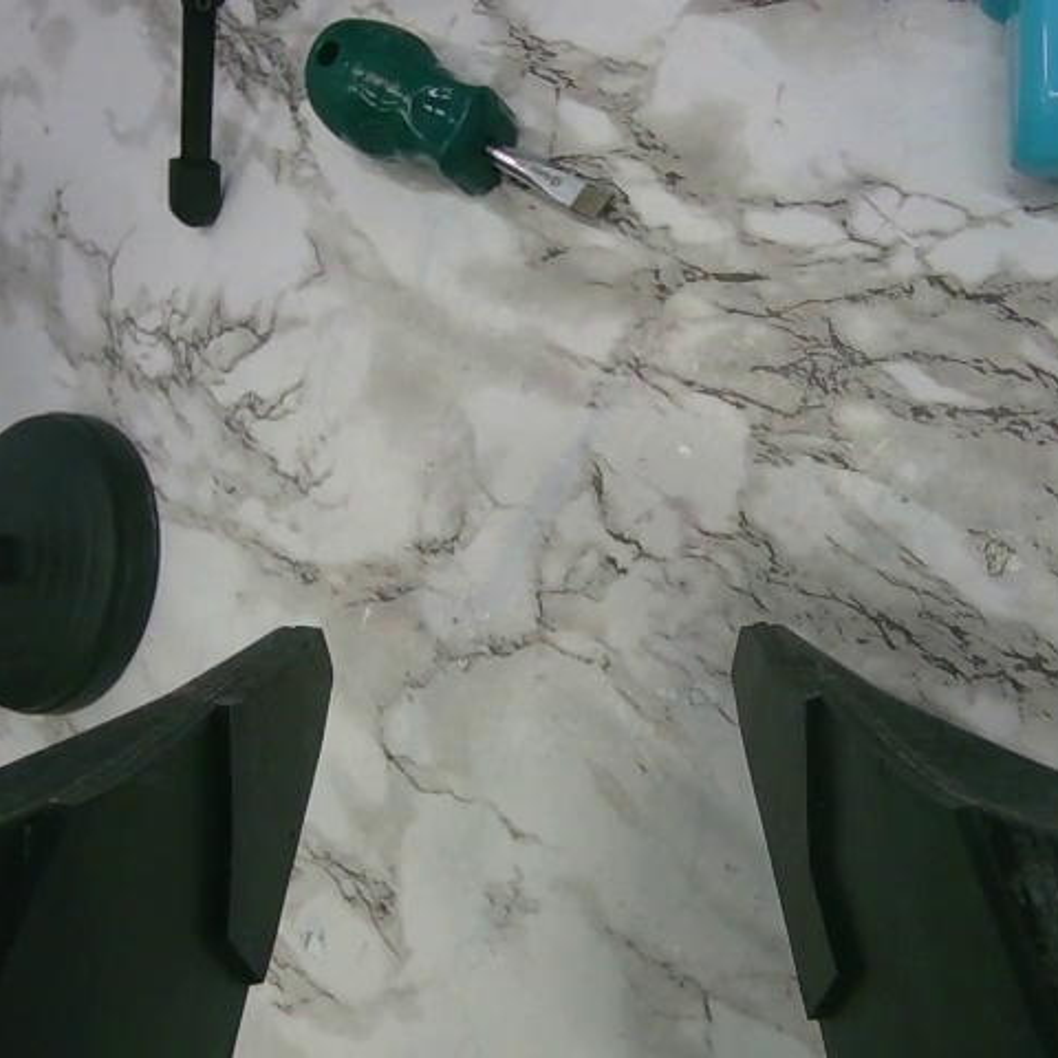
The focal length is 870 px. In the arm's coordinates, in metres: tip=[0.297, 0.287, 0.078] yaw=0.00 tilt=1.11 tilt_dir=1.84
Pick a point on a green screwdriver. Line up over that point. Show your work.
Green screwdriver: at (417, 104)
Spot straight below the gripper: (667, 655)
Error right in the picture ~ -0.050 m
Error up in the picture ~ 0.141 m
Picture right, in the arm's axes = (cos(yaw), sin(yaw)) = (cos(0.00), sin(0.00)) = (1.000, 0.000)
Picture up, in the arm's axes = (-sin(yaw), cos(yaw)) = (0.000, 1.000)
Move = error right * picture right + error up * picture up = -0.050 * (1.000, 0.000) + 0.141 * (0.000, 1.000) = (-0.050, 0.141) m
New position = tip + move = (0.297, 0.287) + (-0.050, 0.141) = (0.247, 0.428) m
Length of the move = sqrt((-0.050)**2 + 0.141**2) = 0.150 m
Lined up before moving (within 0.02 m)? 0.150 >= 0.02, so no
